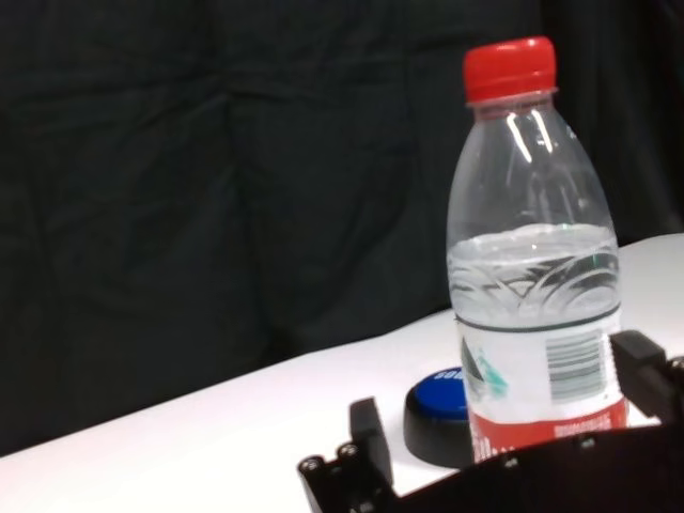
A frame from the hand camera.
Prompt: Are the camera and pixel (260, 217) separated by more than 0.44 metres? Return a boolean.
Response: true

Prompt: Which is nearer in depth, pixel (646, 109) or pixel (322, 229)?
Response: pixel (322, 229)

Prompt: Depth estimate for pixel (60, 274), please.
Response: approx. 0.497 metres

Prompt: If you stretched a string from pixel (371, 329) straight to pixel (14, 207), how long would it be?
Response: approx. 0.328 metres

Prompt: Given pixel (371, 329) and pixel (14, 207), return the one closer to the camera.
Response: pixel (14, 207)

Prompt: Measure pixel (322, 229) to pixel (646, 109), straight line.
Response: approx. 0.425 metres

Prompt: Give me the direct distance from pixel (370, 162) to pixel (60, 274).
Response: approx. 0.285 metres

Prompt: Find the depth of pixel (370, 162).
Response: approx. 0.606 metres

